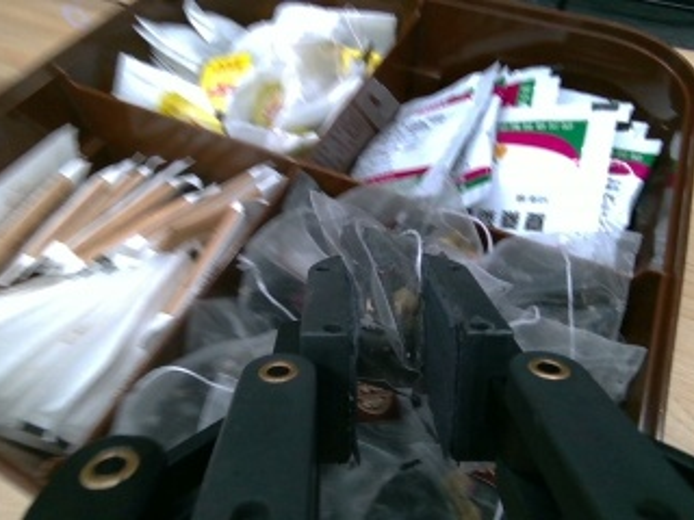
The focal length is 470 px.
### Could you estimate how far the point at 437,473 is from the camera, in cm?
11.4 centimeters.

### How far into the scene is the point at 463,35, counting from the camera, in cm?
24.3 centimeters.

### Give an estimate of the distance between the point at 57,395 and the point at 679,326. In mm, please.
227 millimeters.

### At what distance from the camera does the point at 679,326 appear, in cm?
19.3 centimeters.

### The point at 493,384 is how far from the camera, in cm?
7.6 centimeters.

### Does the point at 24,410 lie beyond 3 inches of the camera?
Yes.

